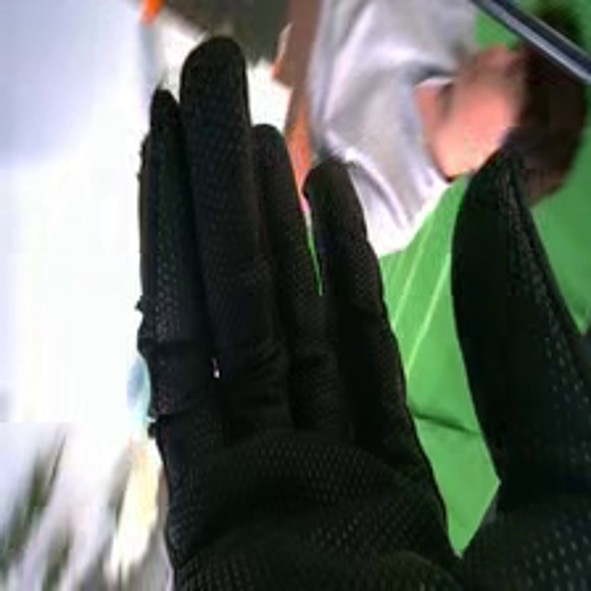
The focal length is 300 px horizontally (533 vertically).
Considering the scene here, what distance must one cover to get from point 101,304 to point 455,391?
4.685ft

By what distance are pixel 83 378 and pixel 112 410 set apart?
0.130ft

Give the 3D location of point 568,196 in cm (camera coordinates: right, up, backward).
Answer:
(95.0, 19.2, -103.9)

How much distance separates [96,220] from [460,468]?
161.7 cm

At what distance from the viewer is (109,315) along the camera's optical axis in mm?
233

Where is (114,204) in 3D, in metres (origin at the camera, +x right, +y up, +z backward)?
(-0.129, 0.035, -0.209)

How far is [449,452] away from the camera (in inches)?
56.97

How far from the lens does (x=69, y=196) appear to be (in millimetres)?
186

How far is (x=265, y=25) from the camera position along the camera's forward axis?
30.7cm

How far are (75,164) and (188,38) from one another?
0.090 metres

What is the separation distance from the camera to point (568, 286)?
1.050 m

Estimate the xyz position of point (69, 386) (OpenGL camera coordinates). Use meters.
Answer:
(-0.179, -0.041, -0.231)

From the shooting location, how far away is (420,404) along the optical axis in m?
1.411

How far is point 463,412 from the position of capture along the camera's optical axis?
1.338 m

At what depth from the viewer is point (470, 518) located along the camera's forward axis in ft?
4.708

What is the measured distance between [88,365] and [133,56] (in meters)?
0.143

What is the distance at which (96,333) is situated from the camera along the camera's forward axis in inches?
9.08
